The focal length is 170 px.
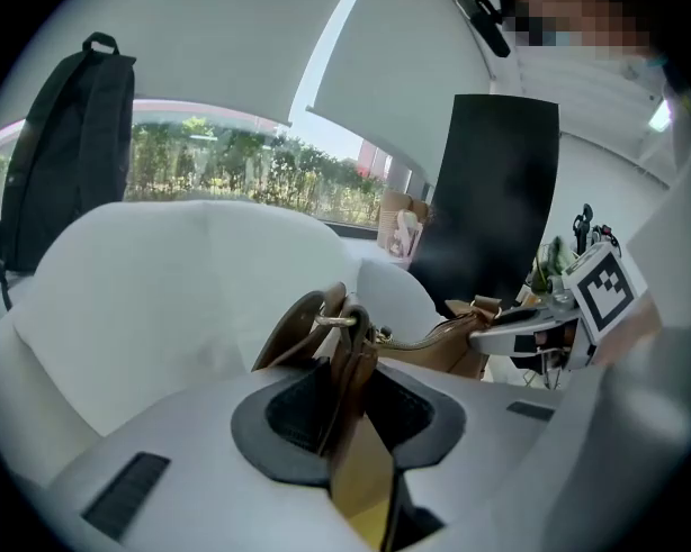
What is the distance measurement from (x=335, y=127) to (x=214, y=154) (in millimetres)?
416

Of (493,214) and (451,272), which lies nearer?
(493,214)

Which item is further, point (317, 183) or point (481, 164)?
point (317, 183)

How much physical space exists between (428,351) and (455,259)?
0.43m

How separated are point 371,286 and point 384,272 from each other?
41 mm

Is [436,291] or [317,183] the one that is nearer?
[436,291]

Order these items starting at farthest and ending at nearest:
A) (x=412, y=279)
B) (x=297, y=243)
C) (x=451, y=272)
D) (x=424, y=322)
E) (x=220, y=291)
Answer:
1. (x=451, y=272)
2. (x=412, y=279)
3. (x=424, y=322)
4. (x=297, y=243)
5. (x=220, y=291)

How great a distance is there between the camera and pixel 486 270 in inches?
16.24

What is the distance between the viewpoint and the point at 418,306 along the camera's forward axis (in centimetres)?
32.8

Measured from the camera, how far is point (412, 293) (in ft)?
1.09

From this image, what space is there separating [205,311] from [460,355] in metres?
0.28

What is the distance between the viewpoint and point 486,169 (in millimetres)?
359

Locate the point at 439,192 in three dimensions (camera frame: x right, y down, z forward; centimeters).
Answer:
(30.8, -27.1, 47.9)

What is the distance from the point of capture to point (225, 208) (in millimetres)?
166

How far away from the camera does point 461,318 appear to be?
17.8 centimetres

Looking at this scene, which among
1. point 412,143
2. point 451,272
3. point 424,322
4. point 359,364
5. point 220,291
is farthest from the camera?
point 412,143

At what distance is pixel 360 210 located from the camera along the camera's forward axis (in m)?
0.87

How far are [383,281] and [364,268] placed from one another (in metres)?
0.04

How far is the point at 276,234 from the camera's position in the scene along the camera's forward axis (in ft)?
0.66

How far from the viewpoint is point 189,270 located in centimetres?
13.1

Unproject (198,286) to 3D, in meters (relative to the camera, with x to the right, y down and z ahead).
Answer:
(-0.144, 0.011, 0.135)

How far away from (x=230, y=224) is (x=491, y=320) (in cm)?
32.5

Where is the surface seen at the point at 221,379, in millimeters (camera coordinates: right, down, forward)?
(-121, 102, 128)
